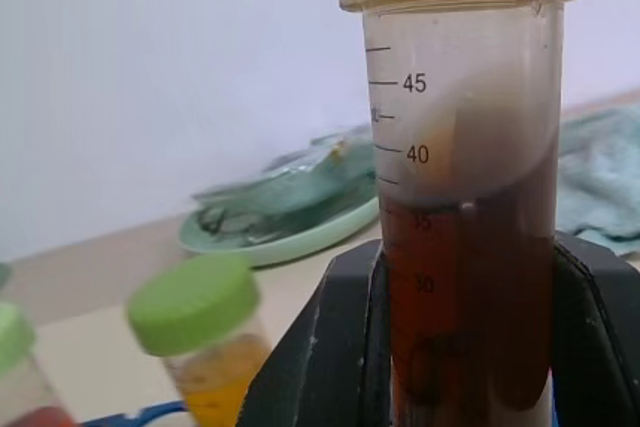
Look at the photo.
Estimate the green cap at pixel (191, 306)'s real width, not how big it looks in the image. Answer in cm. About 3.2 cm
